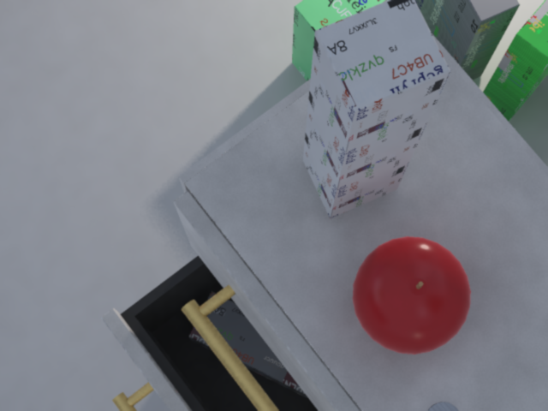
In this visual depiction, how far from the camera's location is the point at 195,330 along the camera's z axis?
0.896m

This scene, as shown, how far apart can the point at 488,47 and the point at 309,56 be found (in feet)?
0.594

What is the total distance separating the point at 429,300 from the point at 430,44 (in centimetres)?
17.2

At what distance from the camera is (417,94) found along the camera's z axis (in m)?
0.460

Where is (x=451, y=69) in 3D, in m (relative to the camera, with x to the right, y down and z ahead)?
(0.112, -0.086, 0.667)

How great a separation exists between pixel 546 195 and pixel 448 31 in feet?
1.495

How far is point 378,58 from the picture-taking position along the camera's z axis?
0.449 meters

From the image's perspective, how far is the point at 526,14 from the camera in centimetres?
117.7

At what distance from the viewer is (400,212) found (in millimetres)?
646

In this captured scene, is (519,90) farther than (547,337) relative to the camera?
Yes

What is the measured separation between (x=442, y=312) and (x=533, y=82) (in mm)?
508

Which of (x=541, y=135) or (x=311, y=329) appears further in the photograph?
(x=541, y=135)

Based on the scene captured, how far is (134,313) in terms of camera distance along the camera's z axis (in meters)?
0.822

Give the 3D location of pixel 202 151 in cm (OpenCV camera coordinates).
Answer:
(-7.7, -5.9, 114.2)

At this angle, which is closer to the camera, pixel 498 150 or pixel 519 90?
pixel 498 150

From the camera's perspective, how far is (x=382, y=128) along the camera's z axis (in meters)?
0.489

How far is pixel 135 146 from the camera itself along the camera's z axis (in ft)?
3.749
